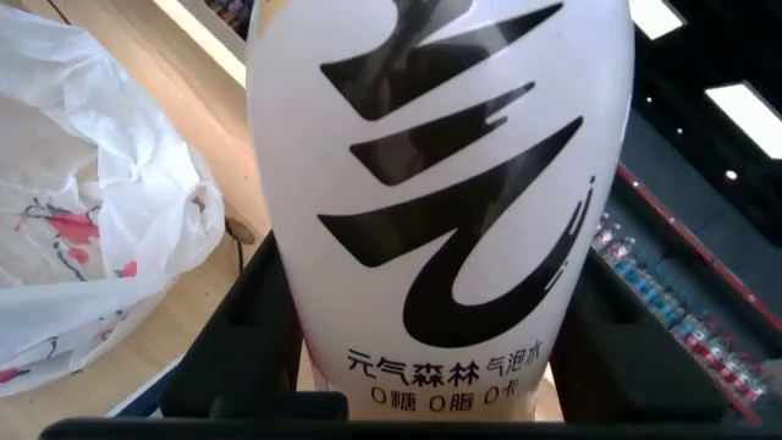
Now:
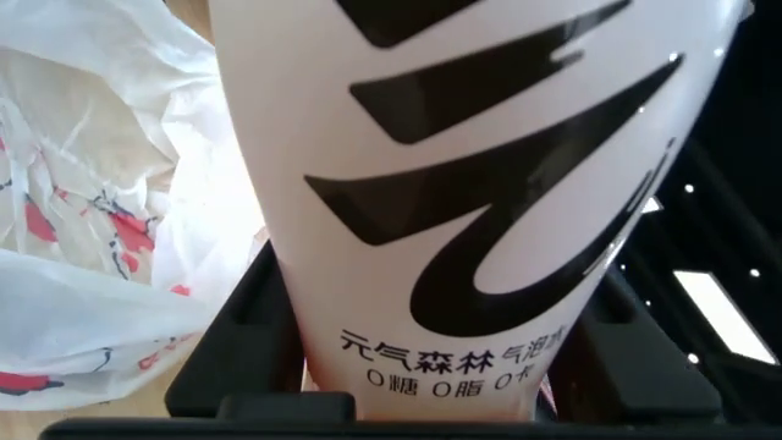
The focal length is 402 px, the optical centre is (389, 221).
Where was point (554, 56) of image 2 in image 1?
moved
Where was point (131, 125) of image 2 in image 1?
[44, 124]
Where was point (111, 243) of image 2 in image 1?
[55, 244]
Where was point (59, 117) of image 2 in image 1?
out of view
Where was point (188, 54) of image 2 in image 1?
[54, 44]
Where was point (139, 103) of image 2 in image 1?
[38, 103]
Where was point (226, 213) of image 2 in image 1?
[158, 184]
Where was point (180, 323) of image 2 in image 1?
[118, 300]
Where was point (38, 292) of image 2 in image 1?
out of view
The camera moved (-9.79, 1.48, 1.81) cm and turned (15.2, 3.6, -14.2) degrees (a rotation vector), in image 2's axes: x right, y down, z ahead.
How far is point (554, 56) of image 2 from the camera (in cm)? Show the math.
Same point in image 1: it moved, so can't triangulate
Estimated depth: about 4.2 cm
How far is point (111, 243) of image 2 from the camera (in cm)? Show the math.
Same point in image 1: (55, 244)
Lens distortion: small
With the camera's turn undone = (55, 244) rotated by (-15.2, -3.6, 14.2) degrees = (-7, 263)
Disparity in x = -7 - 111 = -118 px
Pixels from centre = -7 - 389 = -396 px
Depth = (focal length * move right - pixels from centre * move ahead) / disparity = (402 * (-9.79) - (-396) * 1.81) / (-118) = (-3935.58 - (-716.76)) / (-118) = -3218.82 / (-118) = 27.3 cm
